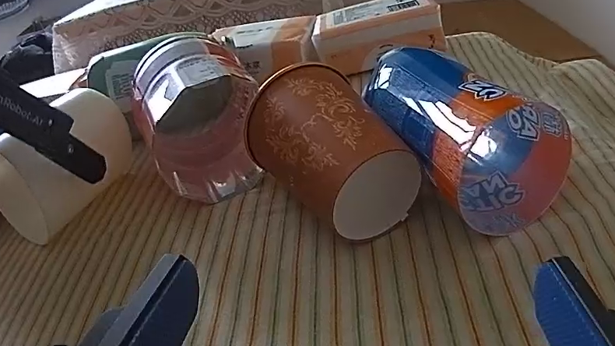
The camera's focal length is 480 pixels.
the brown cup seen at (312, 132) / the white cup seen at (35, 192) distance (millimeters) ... 171
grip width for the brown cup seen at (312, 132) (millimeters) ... 55
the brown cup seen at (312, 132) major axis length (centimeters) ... 10.5
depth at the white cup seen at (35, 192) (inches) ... 9.1
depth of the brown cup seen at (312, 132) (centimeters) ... 23.2
